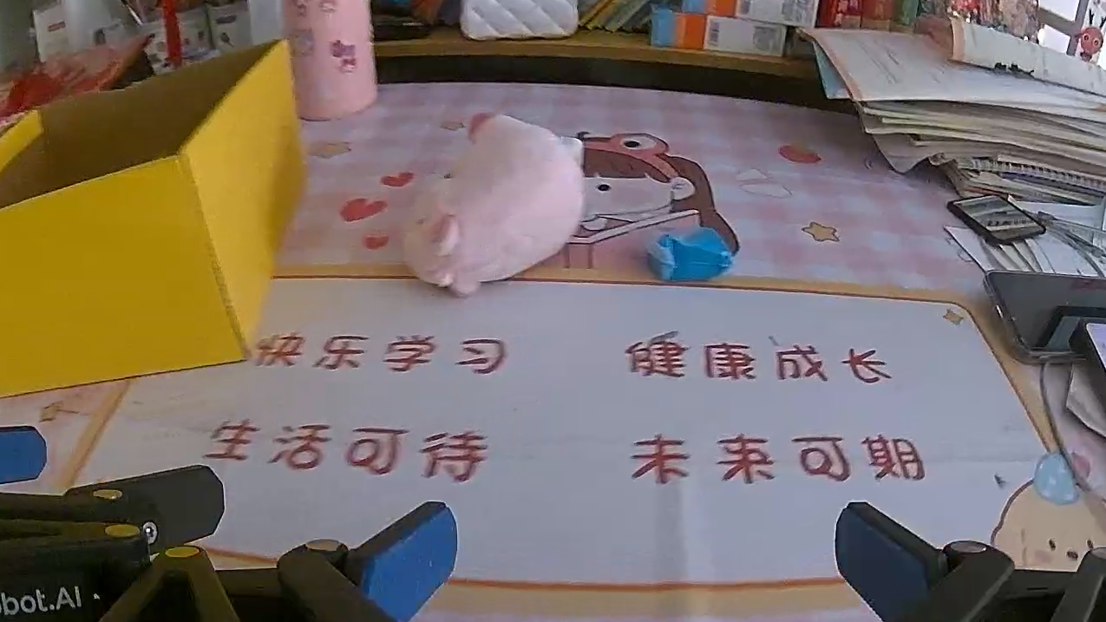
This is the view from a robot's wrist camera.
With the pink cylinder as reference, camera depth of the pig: closer.
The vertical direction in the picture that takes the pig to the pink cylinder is up.
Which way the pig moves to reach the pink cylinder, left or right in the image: left.
